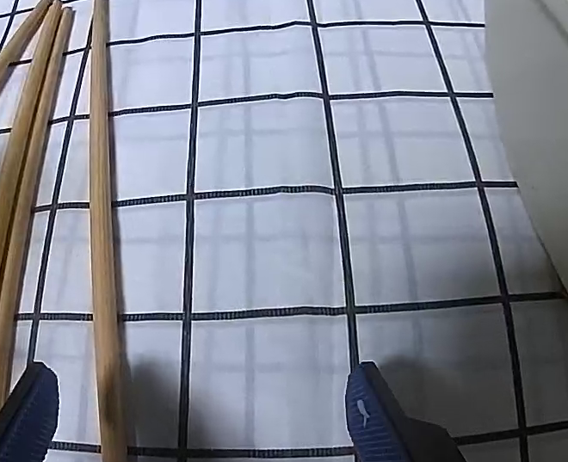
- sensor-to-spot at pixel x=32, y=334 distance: 5.7in.
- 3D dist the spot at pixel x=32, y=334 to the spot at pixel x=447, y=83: 6.5in.
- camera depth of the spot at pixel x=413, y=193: 6.4in.
